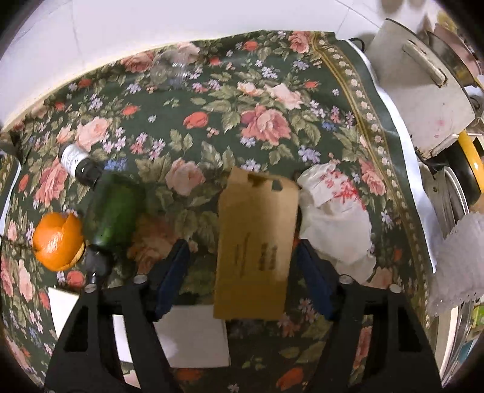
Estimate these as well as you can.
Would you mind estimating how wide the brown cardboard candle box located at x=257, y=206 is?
~3.8 centimetres.
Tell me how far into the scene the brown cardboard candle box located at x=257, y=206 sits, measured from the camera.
~9.7 centimetres.
